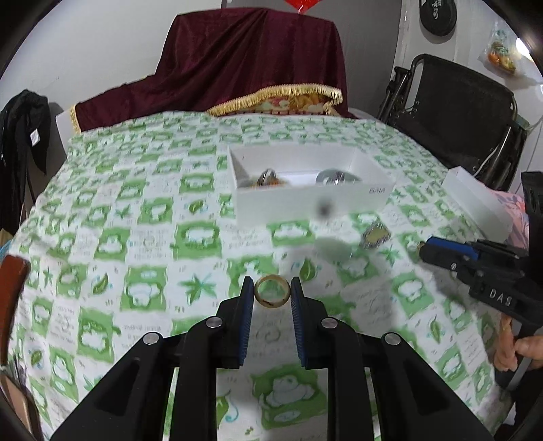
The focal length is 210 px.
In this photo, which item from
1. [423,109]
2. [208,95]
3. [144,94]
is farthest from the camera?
[423,109]

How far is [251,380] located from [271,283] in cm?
6.7

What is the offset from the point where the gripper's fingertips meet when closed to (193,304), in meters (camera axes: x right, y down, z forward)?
(-0.059, 0.021, 0.014)

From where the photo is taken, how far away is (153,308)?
0.135 m

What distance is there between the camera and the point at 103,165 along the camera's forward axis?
0.280 meters

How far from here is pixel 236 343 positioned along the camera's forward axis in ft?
0.231

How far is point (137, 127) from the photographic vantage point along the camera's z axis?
0.374m

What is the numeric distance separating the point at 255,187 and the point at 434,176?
0.395 meters

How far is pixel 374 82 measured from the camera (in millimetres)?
699

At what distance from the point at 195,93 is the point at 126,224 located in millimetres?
368

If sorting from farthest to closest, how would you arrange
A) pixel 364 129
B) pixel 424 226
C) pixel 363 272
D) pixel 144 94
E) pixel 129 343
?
pixel 364 129 > pixel 144 94 > pixel 424 226 > pixel 363 272 > pixel 129 343

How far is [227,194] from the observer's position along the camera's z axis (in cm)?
23.9

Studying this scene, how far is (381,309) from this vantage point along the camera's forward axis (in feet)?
0.495

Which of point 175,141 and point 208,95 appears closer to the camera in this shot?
point 175,141

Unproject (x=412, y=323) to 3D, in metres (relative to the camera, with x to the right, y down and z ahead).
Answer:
(0.123, 0.081, 0.139)

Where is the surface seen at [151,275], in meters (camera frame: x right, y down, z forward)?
(-0.103, 0.038, 0.154)

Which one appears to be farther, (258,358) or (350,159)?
(350,159)

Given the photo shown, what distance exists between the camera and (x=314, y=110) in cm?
50.9

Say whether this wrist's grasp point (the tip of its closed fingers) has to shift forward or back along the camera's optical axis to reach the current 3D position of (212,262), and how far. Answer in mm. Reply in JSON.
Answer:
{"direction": "forward", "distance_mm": 42}

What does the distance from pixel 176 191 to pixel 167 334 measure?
16.8cm

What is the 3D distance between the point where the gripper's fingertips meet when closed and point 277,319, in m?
0.033

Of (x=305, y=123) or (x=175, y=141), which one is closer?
(x=175, y=141)

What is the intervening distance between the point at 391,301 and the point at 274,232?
129mm

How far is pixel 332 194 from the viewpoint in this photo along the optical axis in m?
0.202

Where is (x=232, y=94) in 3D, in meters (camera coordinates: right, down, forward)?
(-0.097, -0.334, 0.424)

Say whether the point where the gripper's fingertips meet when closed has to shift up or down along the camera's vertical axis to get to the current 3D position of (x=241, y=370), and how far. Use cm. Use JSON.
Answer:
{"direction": "down", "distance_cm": 5.6}

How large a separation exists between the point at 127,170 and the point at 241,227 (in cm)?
23.1
